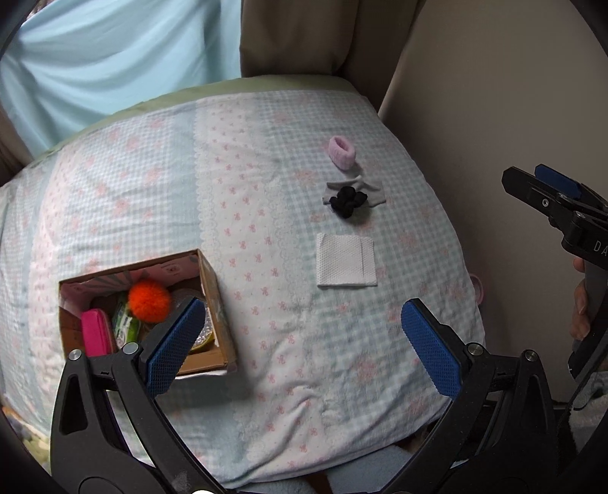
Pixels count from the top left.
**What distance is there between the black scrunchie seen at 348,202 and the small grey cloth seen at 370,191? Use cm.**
8.7 cm.

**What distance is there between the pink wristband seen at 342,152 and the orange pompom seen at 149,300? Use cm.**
46.0 cm.

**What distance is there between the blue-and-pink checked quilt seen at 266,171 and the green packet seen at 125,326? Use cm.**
42.3 cm.

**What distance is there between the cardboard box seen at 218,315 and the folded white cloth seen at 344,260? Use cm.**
23.9 cm.

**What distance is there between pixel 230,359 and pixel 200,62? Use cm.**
102.1 cm.

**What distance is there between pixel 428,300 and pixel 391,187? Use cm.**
26.4 cm.

